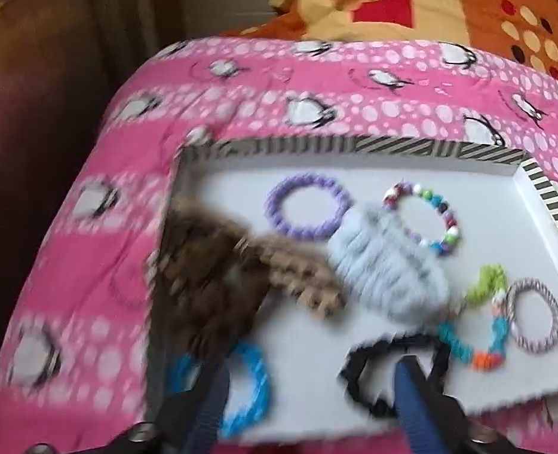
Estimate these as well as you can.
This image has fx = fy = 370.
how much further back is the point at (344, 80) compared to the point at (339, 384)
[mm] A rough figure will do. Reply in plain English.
Behind the point at (339, 384), at a greater camera distance, sits the point at (344, 80), by 200 mm.
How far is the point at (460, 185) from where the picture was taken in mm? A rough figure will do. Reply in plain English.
The camera is separated from the point at (460, 185) by 314 mm.
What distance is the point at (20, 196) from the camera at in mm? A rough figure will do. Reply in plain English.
The distance between the camera and the point at (20, 196) comes out to 386 mm.
